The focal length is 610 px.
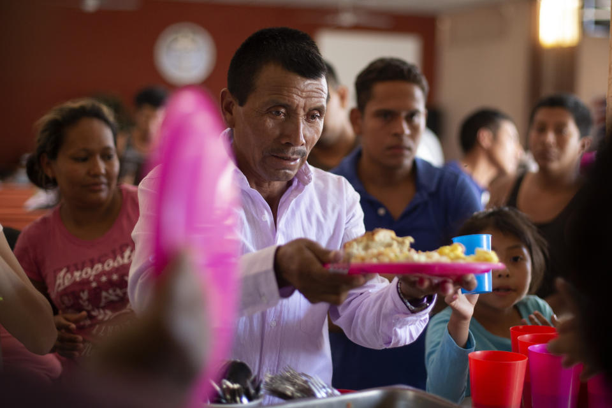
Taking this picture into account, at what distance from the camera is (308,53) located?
4.70 ft

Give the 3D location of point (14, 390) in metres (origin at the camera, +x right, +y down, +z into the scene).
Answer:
(-0.32, 0.20, 0.67)

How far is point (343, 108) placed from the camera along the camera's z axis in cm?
312

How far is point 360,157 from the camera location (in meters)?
2.41

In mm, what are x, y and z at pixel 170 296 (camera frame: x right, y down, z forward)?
(-155, 106, 694)

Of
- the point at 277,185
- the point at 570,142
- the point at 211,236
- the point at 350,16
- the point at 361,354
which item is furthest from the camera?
the point at 350,16

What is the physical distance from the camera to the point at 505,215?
6.02 ft

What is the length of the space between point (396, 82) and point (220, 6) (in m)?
7.83

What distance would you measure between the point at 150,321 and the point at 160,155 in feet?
0.64

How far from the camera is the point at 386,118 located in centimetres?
226

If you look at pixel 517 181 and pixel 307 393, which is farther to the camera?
pixel 517 181

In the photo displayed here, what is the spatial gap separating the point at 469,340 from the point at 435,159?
336 centimetres

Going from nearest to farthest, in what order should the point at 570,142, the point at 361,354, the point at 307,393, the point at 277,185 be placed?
the point at 307,393 → the point at 277,185 → the point at 361,354 → the point at 570,142

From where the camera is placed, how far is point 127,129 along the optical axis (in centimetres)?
601

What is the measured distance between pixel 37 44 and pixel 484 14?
673 cm

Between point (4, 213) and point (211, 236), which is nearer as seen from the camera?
point (211, 236)

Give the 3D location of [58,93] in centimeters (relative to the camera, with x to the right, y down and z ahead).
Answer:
(-363, -162, 892)

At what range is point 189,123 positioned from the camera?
743 mm

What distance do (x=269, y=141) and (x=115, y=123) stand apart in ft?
3.49

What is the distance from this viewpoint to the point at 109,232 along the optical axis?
2033 millimetres

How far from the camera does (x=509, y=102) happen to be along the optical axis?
9.25 metres

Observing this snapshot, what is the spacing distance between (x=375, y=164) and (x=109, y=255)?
1.00 m

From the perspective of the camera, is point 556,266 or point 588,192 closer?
point 588,192
